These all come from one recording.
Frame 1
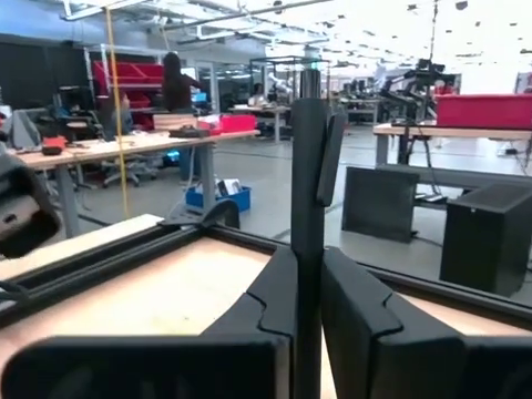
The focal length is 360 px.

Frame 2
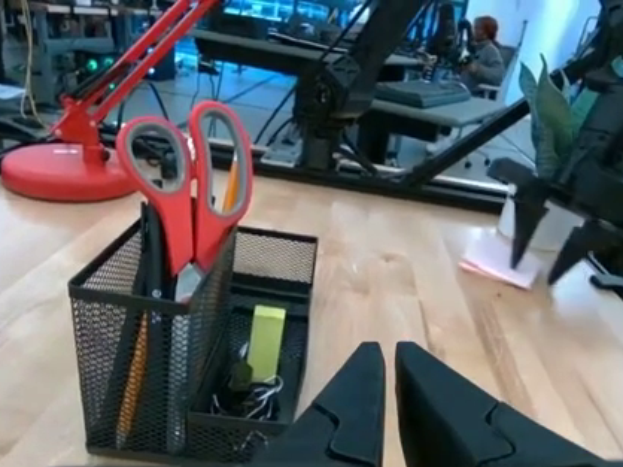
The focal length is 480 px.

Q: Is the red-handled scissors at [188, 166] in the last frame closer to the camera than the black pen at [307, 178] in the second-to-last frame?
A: No
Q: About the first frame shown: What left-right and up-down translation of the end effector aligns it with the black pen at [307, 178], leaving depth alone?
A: 0.0 cm right, 2.6 cm up
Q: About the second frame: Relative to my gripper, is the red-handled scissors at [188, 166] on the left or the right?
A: Left
